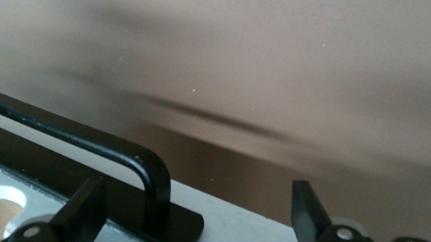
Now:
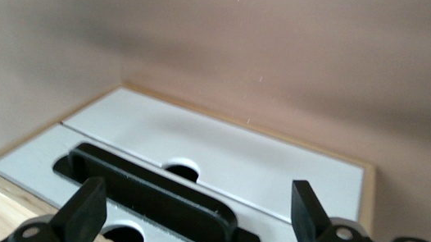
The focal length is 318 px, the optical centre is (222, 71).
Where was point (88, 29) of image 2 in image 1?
[40, 108]
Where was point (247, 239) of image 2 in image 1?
moved
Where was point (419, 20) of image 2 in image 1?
[374, 138]
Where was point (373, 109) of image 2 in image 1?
hidden
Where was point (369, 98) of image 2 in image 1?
hidden
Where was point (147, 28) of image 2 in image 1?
[98, 113]
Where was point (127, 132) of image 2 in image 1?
hidden
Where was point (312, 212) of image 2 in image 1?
on the gripper
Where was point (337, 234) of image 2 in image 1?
on the gripper
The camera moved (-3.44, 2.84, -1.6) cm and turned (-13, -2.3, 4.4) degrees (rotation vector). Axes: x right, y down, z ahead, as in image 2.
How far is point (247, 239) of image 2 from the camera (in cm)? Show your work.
Match in image 1: it moved, so can't triangulate
Depth by eye ≈ 23.9 cm
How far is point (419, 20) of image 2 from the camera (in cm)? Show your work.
Match in image 1: (374, 138)
Lens distortion: small
Without the rotation = (374, 138) rotated by (13, 2.3, -4.4) degrees = (389, 53)
Shift in y = 53 - 20 = 33 px
Pixels from centre = 53 - 71 = -18 px
Depth = (focal length * move down - pixels from centre * move ahead) / shift = (318 * 2.84 - (-18) * (-1.6)) / 33 = (903.12 - 28.8) / 33 = 874.32 / 33 = 26.5 cm
